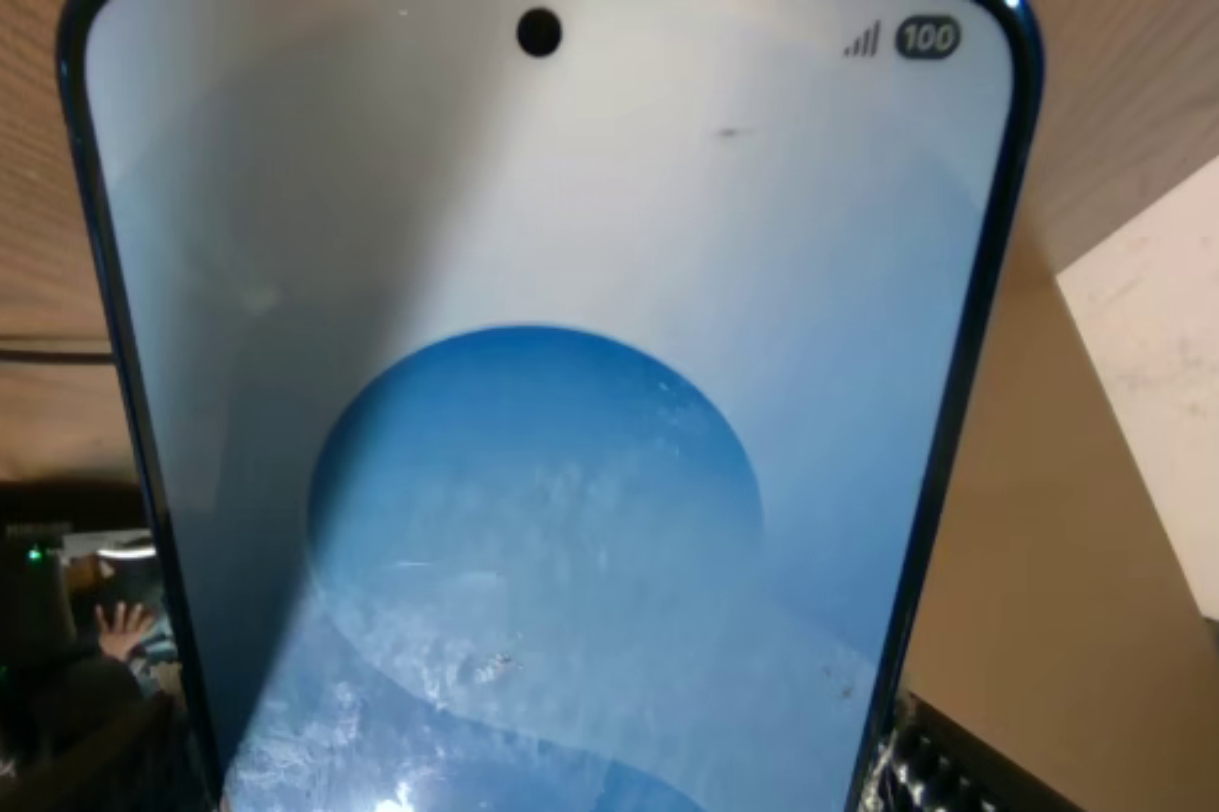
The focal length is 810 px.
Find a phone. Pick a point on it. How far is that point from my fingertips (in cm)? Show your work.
Where the fingertips would meet: at (533, 729), depth ≈ 9.5 cm
Phone: at (549, 255), depth ≈ 6.5 cm
Forward = object depth - fingertip depth = 6.5 - 9.5 = -3.0 cm
Right of the fingertips ≈ 0.2 cm
Down from the fingertips ≈ -4.9 cm
Straight-line distance = sqrt(forward^2 + right^2 + down^2) = sqrt((-3.0)^2 + 0.2^2 + (-4.9)^2) = 5.7 cm
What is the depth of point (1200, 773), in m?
0.726
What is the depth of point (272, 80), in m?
0.060
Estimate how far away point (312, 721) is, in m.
0.085
